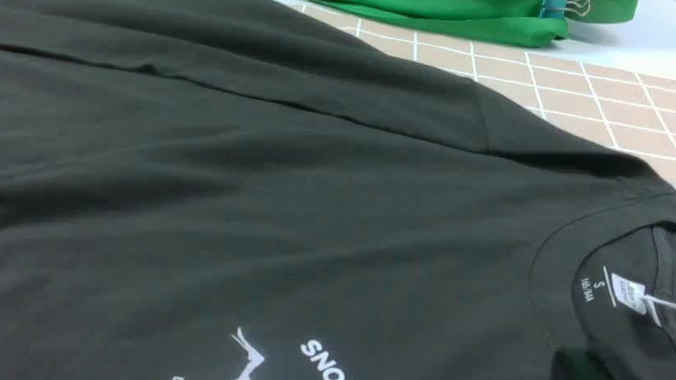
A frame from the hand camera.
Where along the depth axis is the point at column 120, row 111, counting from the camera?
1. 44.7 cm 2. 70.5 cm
1. 44.7 cm
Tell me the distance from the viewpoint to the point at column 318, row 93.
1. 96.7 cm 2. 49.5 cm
2. 49.5 cm
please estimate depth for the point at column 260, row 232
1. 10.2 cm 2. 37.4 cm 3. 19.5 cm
2. 37.4 cm
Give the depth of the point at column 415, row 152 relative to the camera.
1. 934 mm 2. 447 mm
2. 447 mm
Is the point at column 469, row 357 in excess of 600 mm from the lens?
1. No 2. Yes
1. No
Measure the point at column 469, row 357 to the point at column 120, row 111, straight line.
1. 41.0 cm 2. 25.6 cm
2. 25.6 cm
